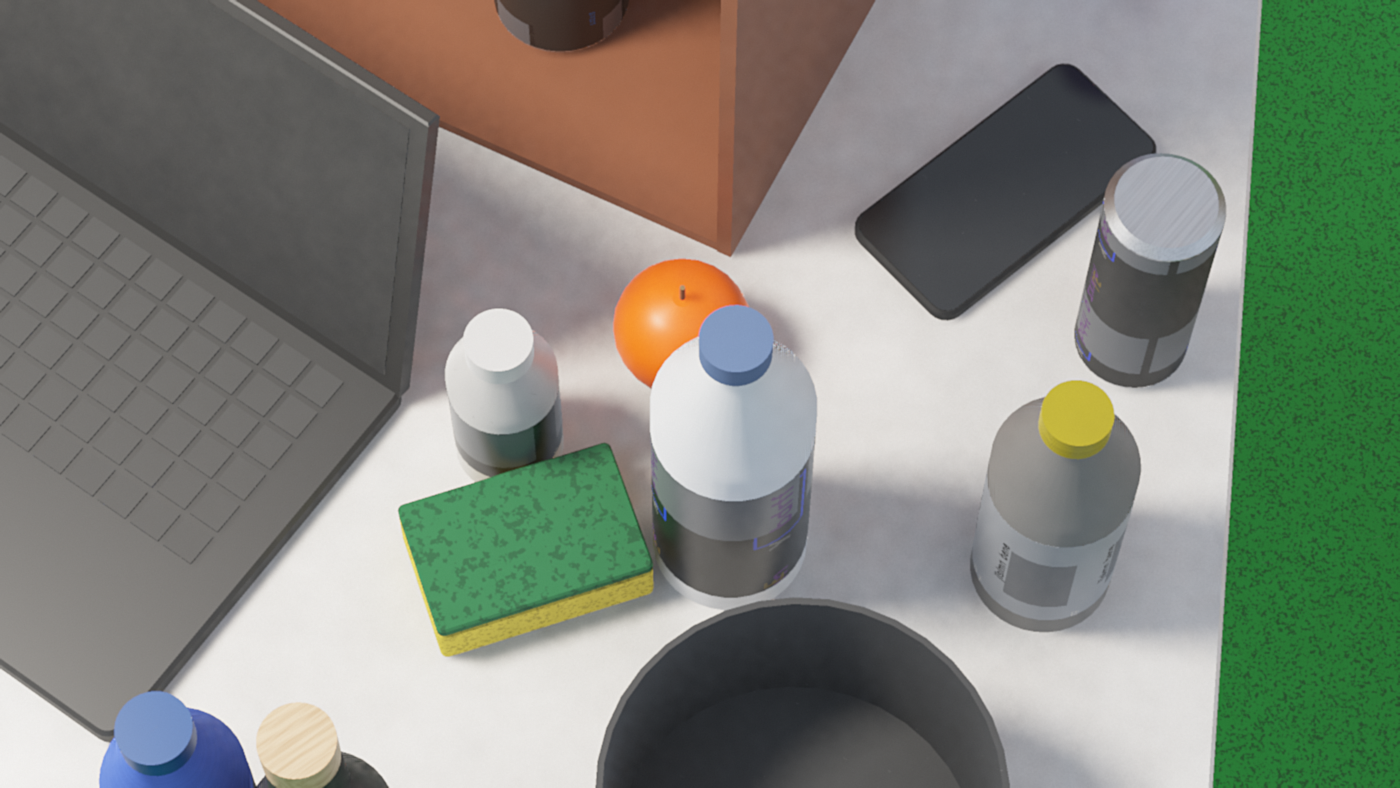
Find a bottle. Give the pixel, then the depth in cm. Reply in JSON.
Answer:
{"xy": [732, 462], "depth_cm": 138.9}

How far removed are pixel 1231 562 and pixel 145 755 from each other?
1217mm

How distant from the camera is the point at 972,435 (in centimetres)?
155.9

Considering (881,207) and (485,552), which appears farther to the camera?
(881,207)

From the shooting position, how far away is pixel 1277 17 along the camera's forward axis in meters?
2.56

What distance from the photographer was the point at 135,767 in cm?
130.2

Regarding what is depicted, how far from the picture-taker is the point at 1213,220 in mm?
1456

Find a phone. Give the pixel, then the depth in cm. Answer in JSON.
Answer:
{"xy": [1002, 191], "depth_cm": 160.6}

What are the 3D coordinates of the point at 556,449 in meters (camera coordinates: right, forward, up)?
(-0.065, 1.536, -0.025)

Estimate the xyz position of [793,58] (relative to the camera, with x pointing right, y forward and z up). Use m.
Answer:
(0.043, 1.543, 0.153)

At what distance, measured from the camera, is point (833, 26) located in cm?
159.5

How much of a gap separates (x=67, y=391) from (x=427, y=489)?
0.17 m

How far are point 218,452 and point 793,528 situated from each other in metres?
0.27

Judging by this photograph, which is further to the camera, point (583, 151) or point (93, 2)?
point (583, 151)

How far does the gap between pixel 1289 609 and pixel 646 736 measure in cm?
98.4

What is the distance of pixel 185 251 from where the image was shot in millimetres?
1583

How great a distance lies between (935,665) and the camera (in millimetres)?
1419

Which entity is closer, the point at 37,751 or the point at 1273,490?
the point at 37,751

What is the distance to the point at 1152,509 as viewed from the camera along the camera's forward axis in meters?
1.54
